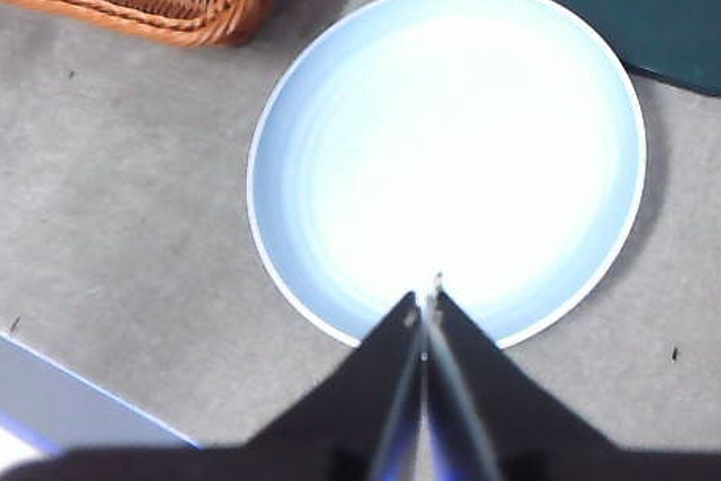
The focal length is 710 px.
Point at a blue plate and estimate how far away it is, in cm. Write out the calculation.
Position in the image: (445, 151)
Edges: (249, 162), (645, 166)
Size in pixels = sqrt((645 - 249)^2 + (166 - 162)^2) = 396 px
Actual size ≈ 19.8 cm
Depth = focal length * actual size / size in pixels = 710 * 19.8 / 396 = 35.5 cm
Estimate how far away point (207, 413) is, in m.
0.356
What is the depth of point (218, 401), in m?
0.357
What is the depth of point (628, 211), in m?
0.321
